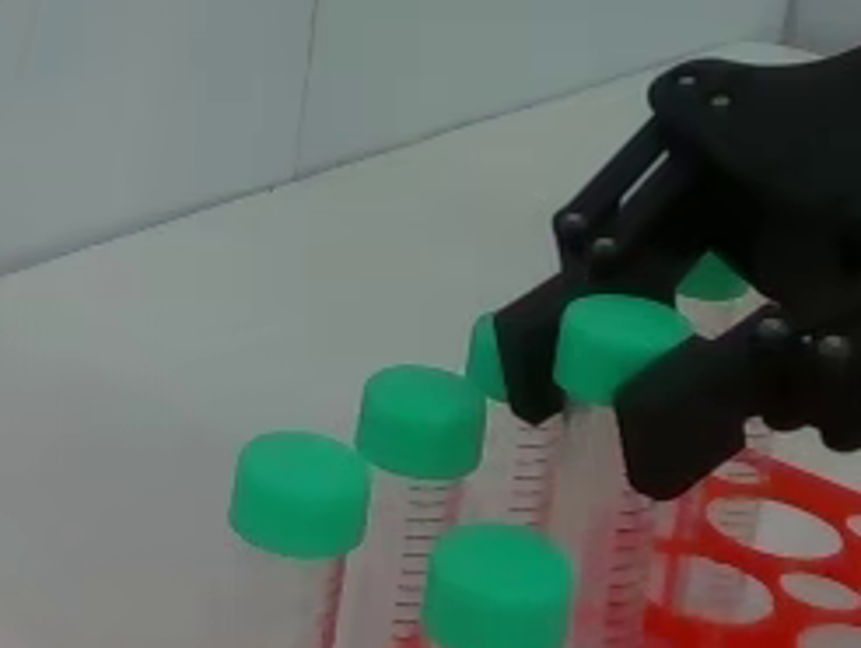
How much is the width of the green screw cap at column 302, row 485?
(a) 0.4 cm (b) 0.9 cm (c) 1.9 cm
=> (c) 1.9 cm
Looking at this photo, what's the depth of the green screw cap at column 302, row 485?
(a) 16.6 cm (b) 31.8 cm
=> (b) 31.8 cm
